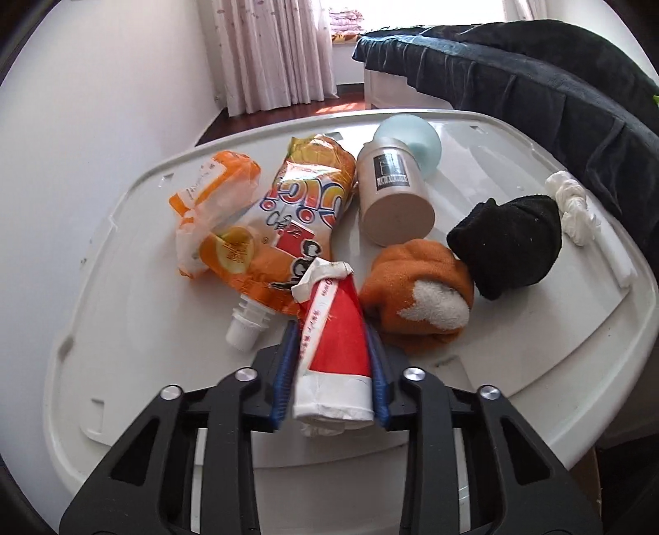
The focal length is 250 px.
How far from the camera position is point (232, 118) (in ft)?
5.060

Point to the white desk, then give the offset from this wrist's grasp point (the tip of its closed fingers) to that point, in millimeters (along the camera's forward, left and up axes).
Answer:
(136, 231), offset (79, 209, 75)

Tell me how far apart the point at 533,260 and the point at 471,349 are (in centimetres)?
6.0

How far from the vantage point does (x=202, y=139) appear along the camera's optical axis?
3.807 ft

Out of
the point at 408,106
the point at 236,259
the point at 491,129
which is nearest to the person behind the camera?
the point at 236,259

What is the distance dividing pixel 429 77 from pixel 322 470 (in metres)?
0.796

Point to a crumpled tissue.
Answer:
(575,206)

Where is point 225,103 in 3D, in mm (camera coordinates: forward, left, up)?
(1467, 792, 1226)

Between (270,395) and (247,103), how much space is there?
1.949m

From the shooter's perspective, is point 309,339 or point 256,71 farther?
point 256,71

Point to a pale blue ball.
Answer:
(416, 140)

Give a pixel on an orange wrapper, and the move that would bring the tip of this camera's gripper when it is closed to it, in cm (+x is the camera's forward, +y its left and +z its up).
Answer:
(214, 194), offset (0.1, 6.8, 7.8)

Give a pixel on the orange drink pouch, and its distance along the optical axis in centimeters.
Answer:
[297,222], 13.6 centimeters

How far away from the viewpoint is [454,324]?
101 millimetres

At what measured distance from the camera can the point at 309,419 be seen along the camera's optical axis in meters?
0.074

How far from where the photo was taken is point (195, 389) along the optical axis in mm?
114

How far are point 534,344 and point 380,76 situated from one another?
1234mm

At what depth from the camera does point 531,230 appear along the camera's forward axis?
10.3 cm

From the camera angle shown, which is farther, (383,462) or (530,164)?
(530,164)

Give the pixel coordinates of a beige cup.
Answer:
[393,198]

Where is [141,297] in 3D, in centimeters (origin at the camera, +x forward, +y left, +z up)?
(15.5, 14.8, -2.3)

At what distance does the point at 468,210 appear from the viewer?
0.185 meters

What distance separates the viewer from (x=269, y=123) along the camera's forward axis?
4.433 ft
